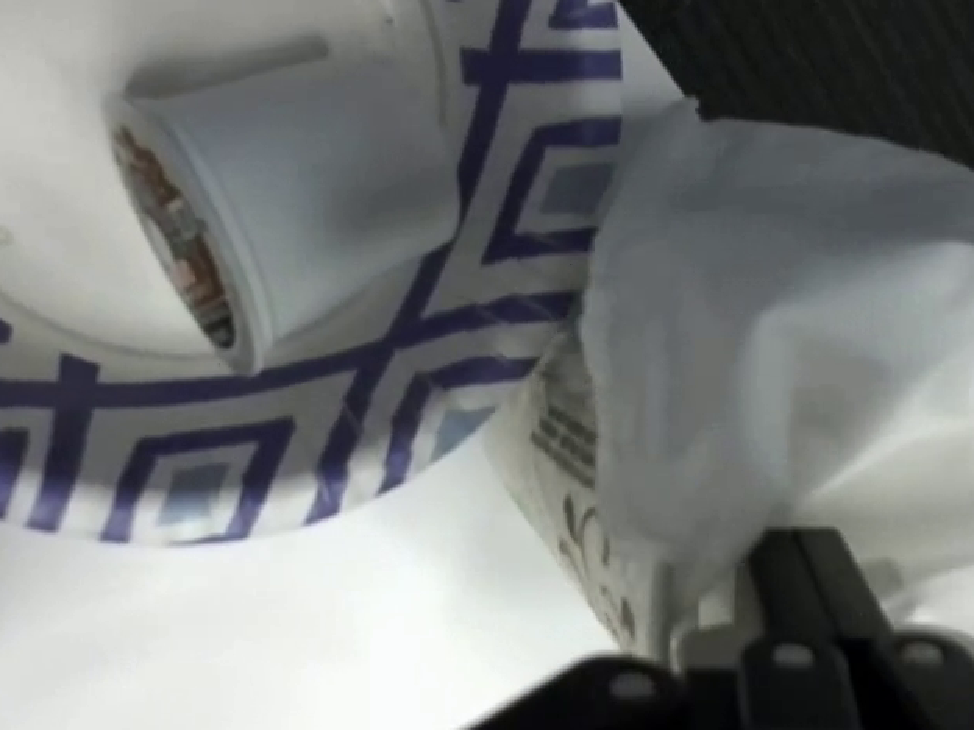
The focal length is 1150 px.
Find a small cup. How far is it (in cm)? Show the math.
Location: (289, 173)
Edge pixels: (155, 249), (439, 121)
Span in pixels = √((439 - 155)² + (249 - 121)²) = 312 px
Physical span ≈ 5.1 cm
Depth = focal length × physical span / span in pixels = 1150 × 5.1 / 312 = 18.8 cm
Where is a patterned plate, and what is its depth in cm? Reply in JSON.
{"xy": [122, 450], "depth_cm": 19.7}
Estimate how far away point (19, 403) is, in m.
0.193
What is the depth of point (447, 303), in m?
0.218
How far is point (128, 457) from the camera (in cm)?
19.6
